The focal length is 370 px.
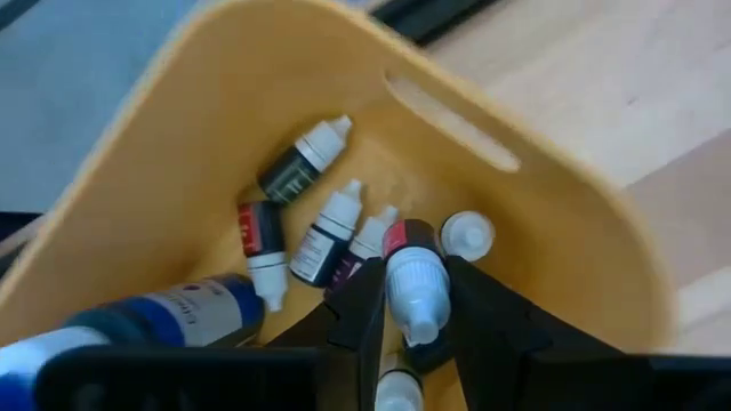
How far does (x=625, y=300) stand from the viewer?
90mm

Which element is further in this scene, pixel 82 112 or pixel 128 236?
pixel 82 112

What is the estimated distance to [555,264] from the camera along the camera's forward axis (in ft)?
0.391

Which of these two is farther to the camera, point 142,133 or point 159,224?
point 159,224

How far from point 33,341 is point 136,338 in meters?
0.021

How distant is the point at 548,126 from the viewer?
15.8cm

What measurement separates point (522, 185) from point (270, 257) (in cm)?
10.2

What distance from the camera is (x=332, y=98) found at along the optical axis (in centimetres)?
15.0

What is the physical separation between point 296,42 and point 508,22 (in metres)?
0.103

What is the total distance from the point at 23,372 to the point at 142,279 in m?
0.066

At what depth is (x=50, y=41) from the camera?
3.495 ft

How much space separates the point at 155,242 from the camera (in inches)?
5.38

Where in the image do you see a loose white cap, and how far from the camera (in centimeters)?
(467,233), 12.9 centimeters

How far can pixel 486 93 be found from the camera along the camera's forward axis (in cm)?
16.1

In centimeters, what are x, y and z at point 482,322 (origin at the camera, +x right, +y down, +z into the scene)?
(2.3, 2.3, 7.3)

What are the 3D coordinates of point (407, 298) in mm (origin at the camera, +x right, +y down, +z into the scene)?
(9, 21, 87)

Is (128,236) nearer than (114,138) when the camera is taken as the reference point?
No

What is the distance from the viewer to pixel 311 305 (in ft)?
0.541

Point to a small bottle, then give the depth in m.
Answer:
(414,274), 0.090 m

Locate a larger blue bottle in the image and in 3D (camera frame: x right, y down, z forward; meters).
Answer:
(171,314), at (-0.062, 0.033, 0.115)

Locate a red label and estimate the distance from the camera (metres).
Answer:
(246, 230), 0.156 metres
